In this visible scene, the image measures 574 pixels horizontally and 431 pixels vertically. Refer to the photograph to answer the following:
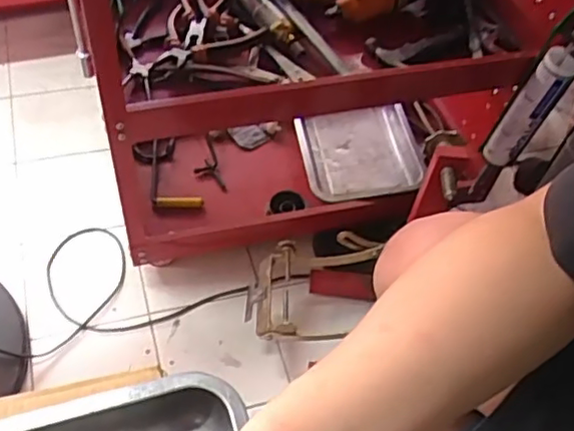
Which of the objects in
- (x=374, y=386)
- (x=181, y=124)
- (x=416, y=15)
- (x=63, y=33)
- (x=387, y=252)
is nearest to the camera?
(x=374, y=386)

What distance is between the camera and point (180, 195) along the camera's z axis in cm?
112.0

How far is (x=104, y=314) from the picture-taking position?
3.364 ft

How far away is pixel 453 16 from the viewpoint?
101.0 cm

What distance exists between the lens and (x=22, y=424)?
1.518 ft

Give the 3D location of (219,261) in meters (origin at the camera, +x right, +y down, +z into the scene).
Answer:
(-0.121, 0.081, 1.099)

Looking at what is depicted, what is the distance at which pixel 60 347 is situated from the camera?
0.991 m

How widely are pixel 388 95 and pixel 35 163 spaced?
74.2cm

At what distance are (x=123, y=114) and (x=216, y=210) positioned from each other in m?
0.351

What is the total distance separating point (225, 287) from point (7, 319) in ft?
1.212

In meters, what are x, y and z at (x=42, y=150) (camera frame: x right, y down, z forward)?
(-0.509, -0.134, 1.266)

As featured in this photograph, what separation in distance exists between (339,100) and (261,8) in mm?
217

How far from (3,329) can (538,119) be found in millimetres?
905

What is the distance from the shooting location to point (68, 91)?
1.317 m

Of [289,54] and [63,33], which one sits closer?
[289,54]

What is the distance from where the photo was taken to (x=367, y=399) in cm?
33.4

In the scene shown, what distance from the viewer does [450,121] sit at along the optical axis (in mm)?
1271

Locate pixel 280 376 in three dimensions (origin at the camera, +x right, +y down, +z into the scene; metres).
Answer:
(-0.011, 0.260, 0.999)

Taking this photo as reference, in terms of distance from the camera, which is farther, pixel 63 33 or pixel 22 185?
pixel 63 33

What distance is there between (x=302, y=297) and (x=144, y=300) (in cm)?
27.7

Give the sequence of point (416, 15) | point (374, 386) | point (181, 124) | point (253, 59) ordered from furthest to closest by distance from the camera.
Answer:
point (416, 15), point (253, 59), point (181, 124), point (374, 386)

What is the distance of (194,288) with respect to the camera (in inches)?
42.39

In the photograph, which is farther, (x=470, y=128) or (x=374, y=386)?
(x=470, y=128)
